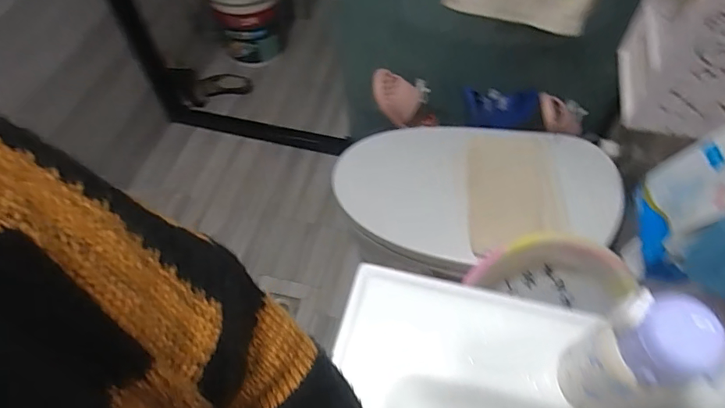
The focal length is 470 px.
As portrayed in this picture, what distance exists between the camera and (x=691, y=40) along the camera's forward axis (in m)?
0.645

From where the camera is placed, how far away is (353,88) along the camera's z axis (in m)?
1.858

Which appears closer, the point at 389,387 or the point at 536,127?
the point at 389,387

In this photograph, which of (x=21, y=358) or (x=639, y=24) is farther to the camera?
(x=639, y=24)

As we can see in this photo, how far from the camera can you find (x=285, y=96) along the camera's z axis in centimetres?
205.0

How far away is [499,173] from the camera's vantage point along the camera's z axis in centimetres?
116.1

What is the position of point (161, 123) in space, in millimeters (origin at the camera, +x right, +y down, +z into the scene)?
(-784, -315, 1891)

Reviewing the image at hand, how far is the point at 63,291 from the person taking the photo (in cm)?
19.8

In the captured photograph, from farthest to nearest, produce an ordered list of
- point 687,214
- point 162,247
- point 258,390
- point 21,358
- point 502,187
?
1. point 502,187
2. point 687,214
3. point 258,390
4. point 162,247
5. point 21,358

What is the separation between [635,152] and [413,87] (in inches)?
24.20

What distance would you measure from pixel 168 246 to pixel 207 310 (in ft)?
0.139

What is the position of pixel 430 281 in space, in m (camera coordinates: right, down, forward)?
(0.083, 0.095, 0.571)

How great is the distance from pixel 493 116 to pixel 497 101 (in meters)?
0.050

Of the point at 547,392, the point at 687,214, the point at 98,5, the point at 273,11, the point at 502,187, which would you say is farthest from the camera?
the point at 273,11

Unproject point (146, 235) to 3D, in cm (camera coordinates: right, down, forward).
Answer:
(-11.3, 1.7, 25.1)

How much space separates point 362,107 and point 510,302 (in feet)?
4.684

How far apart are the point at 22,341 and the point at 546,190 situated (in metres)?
1.077

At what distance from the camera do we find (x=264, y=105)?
6.775ft

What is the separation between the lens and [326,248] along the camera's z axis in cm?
161.4

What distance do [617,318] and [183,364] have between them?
1.043 ft

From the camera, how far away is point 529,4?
1.072m

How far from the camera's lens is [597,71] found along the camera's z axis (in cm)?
130.3
